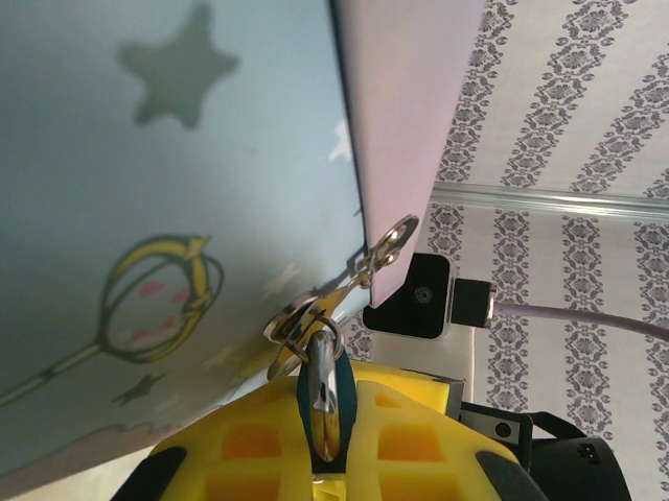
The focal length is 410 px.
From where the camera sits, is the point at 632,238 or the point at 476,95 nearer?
the point at 476,95

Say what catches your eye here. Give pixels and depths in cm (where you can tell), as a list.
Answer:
- hasp [368, 263]
- padlock [312, 394]: 7.4 cm

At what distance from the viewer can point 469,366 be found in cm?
19.2

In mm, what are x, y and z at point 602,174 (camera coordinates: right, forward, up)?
(527, 780, 152)

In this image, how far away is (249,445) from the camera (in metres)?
0.068

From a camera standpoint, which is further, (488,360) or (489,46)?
(488,360)

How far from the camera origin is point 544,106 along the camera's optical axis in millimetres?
666

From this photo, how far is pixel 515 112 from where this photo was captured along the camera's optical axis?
0.686 metres

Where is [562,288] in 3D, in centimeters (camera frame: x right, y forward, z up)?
(46.2, 80.1, -6.8)

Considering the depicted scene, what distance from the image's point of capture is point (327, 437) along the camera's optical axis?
68 millimetres

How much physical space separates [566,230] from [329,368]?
0.918m

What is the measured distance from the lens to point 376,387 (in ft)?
0.280

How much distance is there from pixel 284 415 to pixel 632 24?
2.227 feet

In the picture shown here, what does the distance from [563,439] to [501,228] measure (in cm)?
71.2

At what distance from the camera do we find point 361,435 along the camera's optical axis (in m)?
0.067

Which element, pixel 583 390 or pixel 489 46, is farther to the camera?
pixel 583 390

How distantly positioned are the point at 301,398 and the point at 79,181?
0.190 ft

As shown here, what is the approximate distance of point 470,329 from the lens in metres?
0.202
